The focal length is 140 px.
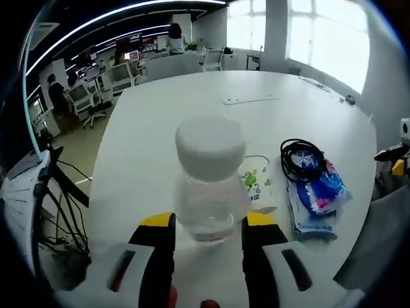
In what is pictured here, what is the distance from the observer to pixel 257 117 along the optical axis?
402 mm

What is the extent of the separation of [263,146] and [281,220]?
0.18 meters

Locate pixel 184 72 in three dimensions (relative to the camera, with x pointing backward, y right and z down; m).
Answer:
(-0.961, -0.171, -0.650)

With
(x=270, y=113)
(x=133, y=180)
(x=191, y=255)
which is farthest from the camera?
(x=270, y=113)

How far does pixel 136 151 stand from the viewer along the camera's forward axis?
0.31 meters

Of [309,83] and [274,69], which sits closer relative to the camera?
[309,83]

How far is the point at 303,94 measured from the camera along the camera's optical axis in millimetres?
647

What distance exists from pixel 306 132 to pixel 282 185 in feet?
0.80

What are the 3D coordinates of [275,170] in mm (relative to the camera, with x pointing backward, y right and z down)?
(-253, 143, 33)

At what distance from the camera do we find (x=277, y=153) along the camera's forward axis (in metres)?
0.29

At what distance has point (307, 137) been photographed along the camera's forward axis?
329 millimetres

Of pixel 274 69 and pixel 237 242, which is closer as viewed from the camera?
pixel 237 242

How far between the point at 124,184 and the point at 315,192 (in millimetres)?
365

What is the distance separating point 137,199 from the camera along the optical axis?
8.51 inches

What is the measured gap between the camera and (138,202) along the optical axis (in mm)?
213

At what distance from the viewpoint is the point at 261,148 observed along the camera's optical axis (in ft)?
0.99

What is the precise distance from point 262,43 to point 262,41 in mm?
79

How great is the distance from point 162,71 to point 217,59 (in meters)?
1.80

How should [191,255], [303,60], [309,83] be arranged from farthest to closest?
[303,60] > [309,83] > [191,255]

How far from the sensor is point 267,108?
0.45 metres

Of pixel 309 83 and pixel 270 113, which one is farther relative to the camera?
pixel 309 83

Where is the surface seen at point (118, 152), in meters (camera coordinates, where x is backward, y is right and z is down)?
(-0.308, -0.223, -0.004)

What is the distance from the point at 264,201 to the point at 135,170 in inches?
9.82
